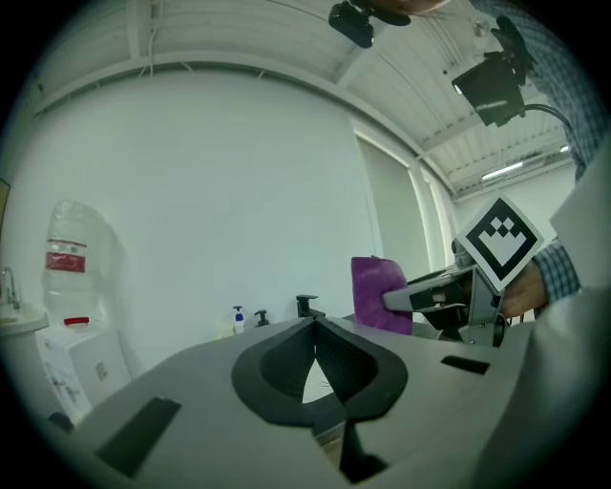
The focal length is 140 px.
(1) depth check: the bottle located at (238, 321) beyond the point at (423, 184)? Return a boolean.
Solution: False
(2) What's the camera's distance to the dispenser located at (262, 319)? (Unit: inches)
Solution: Approximately 22.2 in.
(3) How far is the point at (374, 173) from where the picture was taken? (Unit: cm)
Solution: Approximately 128.1 cm.
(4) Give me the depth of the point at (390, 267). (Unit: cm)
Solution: Approximately 19.8 cm.
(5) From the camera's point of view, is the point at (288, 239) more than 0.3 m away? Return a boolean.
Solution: True
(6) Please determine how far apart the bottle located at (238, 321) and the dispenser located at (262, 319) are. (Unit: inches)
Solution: Approximately 4.2 in.
